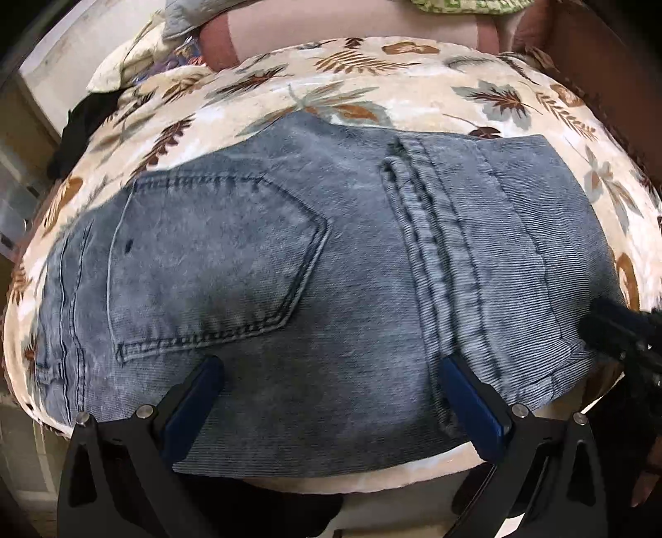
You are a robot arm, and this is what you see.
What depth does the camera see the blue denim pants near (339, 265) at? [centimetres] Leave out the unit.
12.5
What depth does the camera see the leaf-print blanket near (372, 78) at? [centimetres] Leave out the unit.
25.1
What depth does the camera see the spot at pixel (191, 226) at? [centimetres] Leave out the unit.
12.5
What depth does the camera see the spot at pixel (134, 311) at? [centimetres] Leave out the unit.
10.1
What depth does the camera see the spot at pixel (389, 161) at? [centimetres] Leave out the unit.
15.5
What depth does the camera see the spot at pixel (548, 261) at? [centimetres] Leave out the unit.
11.2
